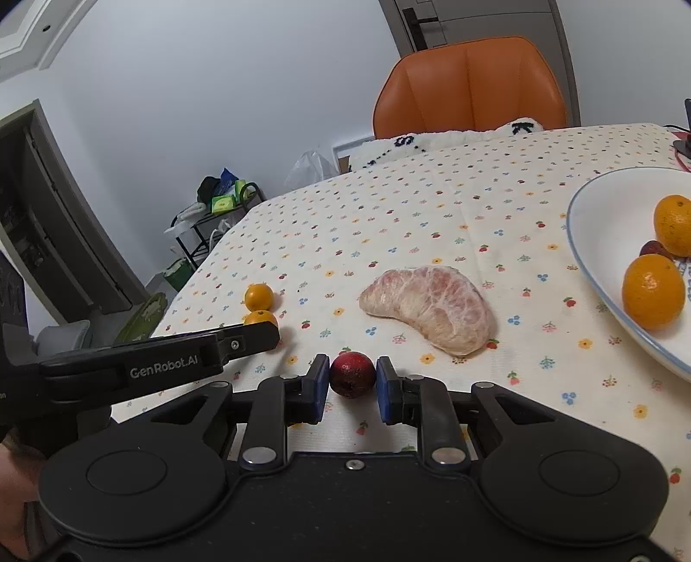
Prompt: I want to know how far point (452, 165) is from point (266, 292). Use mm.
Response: 276

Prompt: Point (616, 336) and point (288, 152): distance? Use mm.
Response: 1824

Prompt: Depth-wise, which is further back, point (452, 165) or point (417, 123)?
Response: point (417, 123)

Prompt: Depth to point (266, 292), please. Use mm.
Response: 258

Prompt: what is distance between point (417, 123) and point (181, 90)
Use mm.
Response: 1602

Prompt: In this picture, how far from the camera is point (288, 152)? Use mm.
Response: 1694

